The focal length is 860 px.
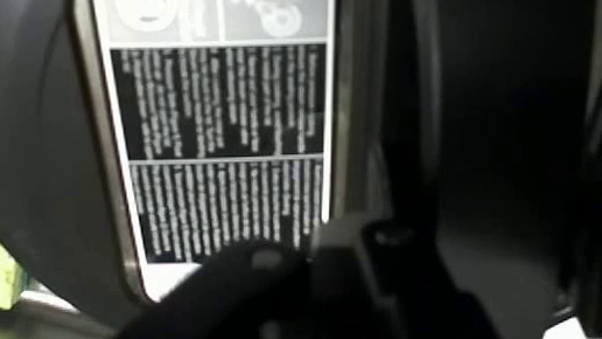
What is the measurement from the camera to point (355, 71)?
167 mm

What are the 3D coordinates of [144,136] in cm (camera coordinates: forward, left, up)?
(17.6, 3.2, 0.7)

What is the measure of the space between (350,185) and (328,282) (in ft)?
0.199

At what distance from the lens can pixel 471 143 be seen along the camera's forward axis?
134 mm

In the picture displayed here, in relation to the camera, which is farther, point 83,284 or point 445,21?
point 83,284

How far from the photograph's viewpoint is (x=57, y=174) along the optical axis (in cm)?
18.3

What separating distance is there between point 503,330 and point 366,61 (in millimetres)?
55

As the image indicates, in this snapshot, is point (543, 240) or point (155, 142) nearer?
point (543, 240)

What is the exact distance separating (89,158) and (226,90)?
0.111 feet

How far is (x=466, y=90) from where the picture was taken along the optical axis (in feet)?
0.428

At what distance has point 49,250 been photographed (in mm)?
197

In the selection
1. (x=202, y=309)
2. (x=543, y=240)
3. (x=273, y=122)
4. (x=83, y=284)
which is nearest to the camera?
(x=202, y=309)

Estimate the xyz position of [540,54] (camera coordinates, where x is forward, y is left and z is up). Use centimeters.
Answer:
(12.9, -3.7, 1.8)

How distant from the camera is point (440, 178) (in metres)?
0.136

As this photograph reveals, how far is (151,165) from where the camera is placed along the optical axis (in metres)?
0.180

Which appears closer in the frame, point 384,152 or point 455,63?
point 455,63

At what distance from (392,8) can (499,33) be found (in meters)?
0.024

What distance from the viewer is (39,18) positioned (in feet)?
0.524

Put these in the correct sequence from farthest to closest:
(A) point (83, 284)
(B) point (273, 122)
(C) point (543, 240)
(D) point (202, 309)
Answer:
(A) point (83, 284) → (B) point (273, 122) → (C) point (543, 240) → (D) point (202, 309)

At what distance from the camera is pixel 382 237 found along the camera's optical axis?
127 mm

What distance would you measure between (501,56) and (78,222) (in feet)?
0.343

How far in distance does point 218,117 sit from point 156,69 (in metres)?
0.016

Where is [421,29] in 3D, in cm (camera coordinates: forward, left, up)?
(13.0, -1.9, 2.2)
